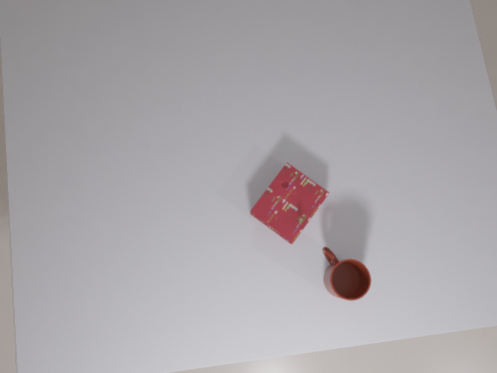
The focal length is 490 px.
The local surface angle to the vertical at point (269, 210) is 90°.
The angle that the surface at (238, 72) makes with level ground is 0°.
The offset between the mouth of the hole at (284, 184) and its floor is 6 mm.
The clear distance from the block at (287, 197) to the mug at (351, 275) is 50 mm.
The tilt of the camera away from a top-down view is 10°.
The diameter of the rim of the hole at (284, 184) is 14 mm.
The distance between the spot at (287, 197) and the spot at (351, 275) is 200 mm.
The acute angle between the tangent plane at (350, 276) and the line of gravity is 90°.
